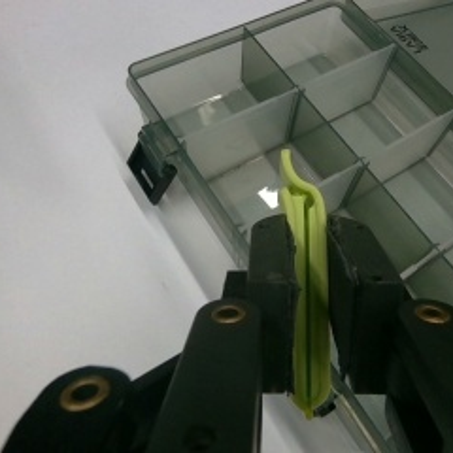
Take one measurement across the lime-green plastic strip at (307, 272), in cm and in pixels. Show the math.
Physical size ≈ 4.8 cm
Edges: (301, 181), (316, 407)
Size in pixels = √((316 − 301)² + (407 − 181)²) = 226 px
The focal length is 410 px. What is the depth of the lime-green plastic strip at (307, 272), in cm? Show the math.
Distance = focal length × physical size / size in pixels = 410 × 4.8 / 226 = 8.7 cm
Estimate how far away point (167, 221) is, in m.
0.201
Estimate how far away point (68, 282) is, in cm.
18.3
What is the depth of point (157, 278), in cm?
18.8
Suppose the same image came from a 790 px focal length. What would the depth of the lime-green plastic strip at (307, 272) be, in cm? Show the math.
Distance = focal length × physical size / size in pixels = 790 × 4.8 / 226 = 16.8 cm
